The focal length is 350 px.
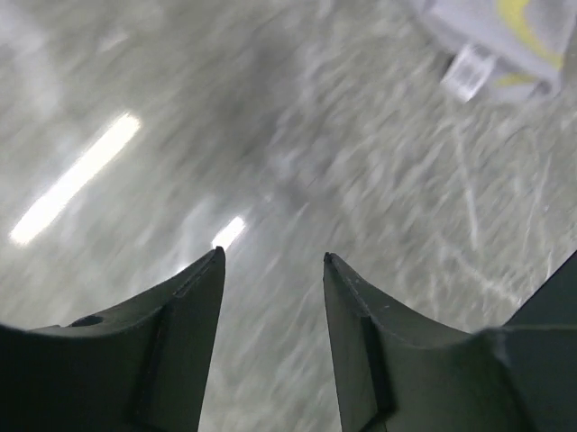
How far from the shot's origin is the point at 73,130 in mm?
204

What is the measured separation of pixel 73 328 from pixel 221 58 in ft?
0.631

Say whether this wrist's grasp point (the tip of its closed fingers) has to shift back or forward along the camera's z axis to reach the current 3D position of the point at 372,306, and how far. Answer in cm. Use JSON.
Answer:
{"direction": "back", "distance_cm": 6.0}

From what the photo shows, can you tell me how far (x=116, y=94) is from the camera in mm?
205

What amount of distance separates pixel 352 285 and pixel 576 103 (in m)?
0.334

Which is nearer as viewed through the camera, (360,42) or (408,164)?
(360,42)

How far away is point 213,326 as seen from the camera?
13.2 centimetres

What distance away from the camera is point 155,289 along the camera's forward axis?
0.099 meters

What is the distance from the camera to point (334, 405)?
1.067ft

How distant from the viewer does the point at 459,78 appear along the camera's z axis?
26.8 centimetres

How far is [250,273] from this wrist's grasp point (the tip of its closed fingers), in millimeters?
118

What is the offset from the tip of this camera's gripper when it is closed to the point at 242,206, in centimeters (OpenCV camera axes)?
(-2.6, -2.6, 9.7)

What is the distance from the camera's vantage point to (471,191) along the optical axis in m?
0.301

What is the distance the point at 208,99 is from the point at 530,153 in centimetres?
27.9

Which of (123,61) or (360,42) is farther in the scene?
(360,42)

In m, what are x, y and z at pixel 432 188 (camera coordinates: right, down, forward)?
(0.119, -0.024, 0.289)

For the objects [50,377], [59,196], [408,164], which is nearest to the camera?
[50,377]

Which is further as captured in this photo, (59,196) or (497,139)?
(497,139)

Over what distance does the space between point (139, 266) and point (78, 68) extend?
0.125 m

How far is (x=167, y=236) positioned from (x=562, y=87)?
13.55 inches

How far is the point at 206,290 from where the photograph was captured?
12.0 centimetres

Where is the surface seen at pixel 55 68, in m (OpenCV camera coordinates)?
(-0.129, -0.083, 0.194)

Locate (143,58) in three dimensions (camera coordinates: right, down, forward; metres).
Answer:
(-0.084, -0.094, 0.204)

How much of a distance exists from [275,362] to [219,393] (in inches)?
2.02

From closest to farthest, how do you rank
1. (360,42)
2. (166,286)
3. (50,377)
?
(50,377), (166,286), (360,42)

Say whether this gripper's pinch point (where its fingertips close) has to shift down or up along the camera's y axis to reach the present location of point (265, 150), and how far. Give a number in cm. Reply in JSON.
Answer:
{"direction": "up", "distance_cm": 6.4}

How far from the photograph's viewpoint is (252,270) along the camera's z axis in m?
0.263
